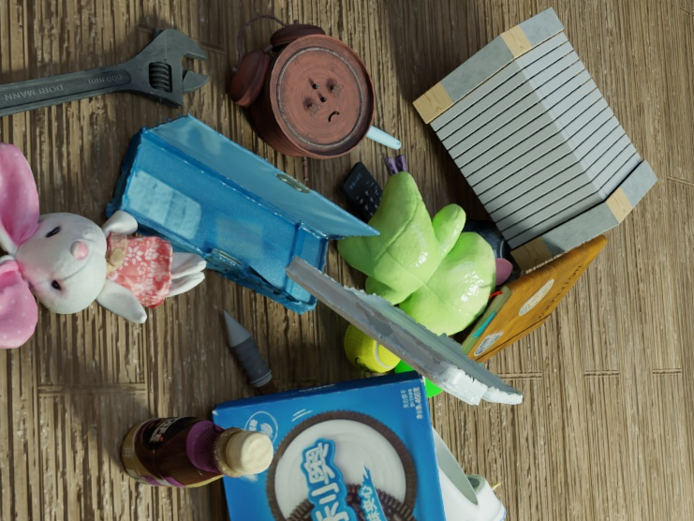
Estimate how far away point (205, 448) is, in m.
0.674
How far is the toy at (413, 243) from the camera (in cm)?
93.6
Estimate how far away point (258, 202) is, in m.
0.750
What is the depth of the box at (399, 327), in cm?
80.1
